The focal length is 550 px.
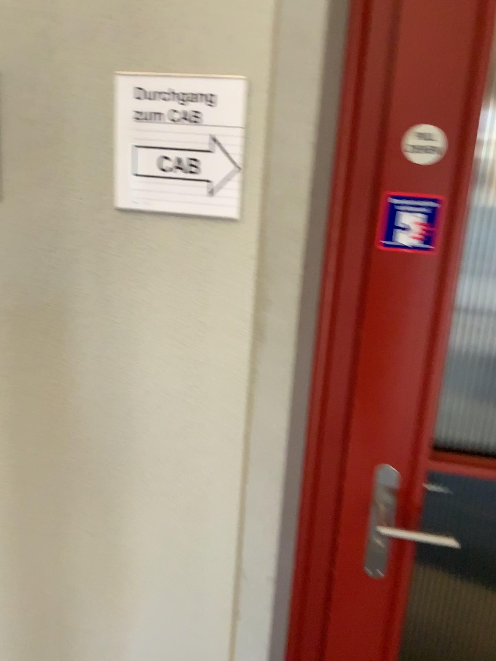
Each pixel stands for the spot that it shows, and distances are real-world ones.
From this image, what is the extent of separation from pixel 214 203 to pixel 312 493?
562 millimetres

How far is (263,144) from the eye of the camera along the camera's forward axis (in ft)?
2.75

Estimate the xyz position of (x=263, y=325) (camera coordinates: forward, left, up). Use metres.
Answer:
(0.88, -0.03, 0.00)

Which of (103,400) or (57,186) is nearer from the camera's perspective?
(57,186)

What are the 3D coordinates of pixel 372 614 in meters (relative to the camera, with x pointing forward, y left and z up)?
(1.05, -0.24, -0.56)

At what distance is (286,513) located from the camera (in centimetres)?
100

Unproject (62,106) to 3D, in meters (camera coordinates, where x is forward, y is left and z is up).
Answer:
(0.91, 0.31, 0.36)

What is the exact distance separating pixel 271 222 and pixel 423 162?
10.1 inches

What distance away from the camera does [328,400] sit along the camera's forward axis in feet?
3.34

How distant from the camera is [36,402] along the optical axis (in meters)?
1.05

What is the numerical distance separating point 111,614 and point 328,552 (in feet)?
1.55

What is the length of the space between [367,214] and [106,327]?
1.63 feet

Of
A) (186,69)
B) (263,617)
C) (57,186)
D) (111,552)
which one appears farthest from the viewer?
(111,552)

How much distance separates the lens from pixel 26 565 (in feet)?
3.79

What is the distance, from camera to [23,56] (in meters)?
0.91

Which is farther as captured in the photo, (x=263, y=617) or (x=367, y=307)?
(x=263, y=617)

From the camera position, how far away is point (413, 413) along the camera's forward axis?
942 mm

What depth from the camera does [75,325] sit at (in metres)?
1.00

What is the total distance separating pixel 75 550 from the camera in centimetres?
112

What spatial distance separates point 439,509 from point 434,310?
1.12 feet

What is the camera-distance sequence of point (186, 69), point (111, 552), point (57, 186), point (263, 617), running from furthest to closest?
point (111, 552), point (263, 617), point (57, 186), point (186, 69)

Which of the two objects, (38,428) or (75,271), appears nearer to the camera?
(75,271)

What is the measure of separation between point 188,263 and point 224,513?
47 cm
